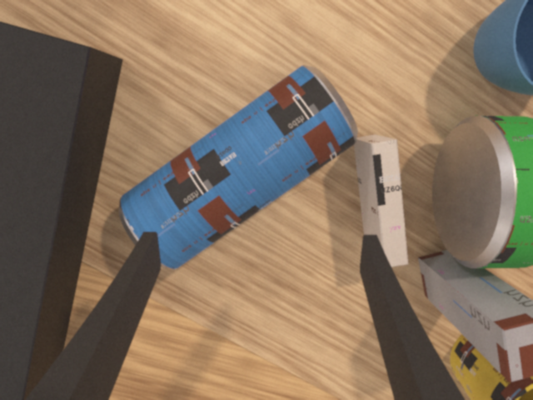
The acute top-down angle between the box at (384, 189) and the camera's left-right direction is 81°.
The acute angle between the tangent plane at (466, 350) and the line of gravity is 4°.
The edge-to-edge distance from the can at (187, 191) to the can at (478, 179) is 5.8 centimeters.
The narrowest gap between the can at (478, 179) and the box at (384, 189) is 2.7 centimeters.
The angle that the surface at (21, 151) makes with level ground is 0°.
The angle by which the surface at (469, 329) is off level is 90°.
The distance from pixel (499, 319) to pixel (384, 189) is 8.6 centimeters.
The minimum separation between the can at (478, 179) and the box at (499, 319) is 0.4 centimeters.
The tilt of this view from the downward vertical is 13°.
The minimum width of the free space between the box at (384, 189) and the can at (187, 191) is 0.6 centimeters.
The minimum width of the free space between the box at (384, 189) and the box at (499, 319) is 2.4 centimeters.
